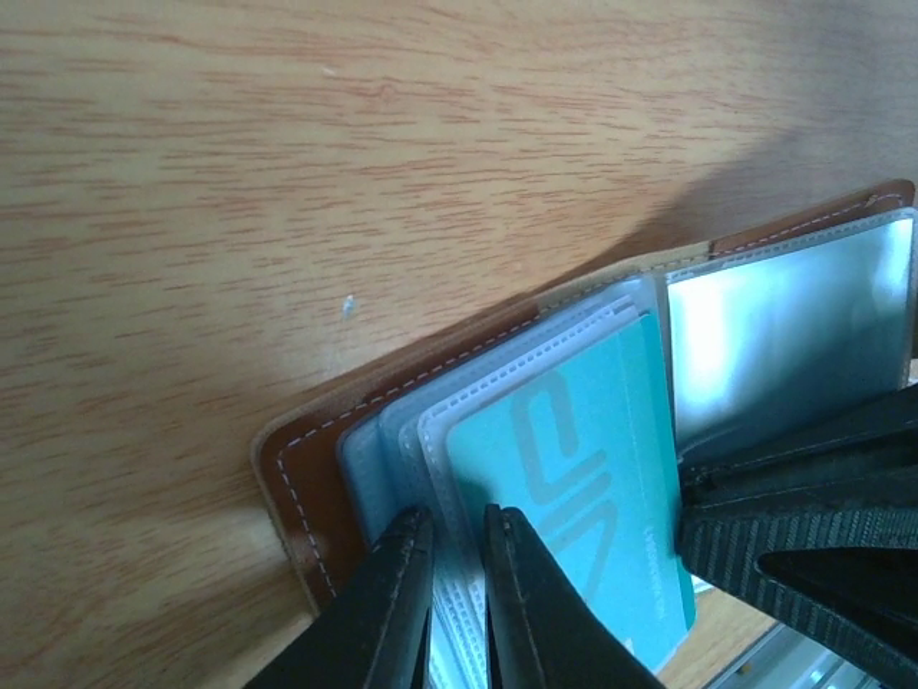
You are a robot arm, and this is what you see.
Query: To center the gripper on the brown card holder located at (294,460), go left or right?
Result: Easy: left.
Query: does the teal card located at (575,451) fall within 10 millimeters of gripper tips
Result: Nope
